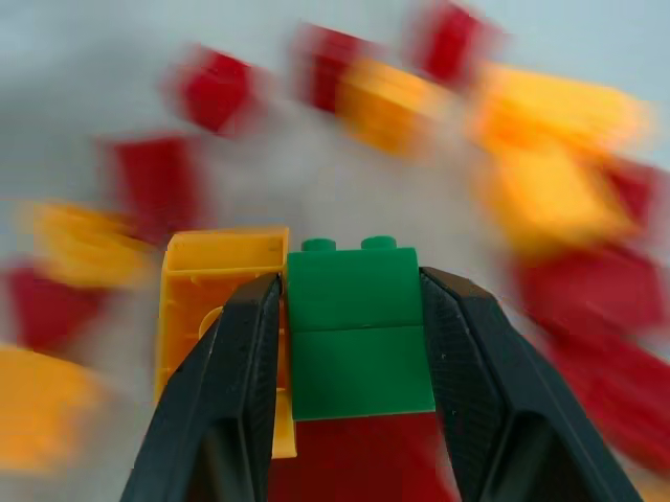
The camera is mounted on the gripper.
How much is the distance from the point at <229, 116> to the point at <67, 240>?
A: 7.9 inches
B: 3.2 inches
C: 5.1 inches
B
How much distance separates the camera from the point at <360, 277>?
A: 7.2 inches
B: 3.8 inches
B
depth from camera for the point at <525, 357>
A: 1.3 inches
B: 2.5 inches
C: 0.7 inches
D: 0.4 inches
B
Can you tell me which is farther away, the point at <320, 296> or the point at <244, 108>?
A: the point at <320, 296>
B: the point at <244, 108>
B
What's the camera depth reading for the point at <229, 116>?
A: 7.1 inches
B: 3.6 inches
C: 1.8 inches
A
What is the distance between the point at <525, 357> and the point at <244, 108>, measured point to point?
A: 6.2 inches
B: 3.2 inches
A
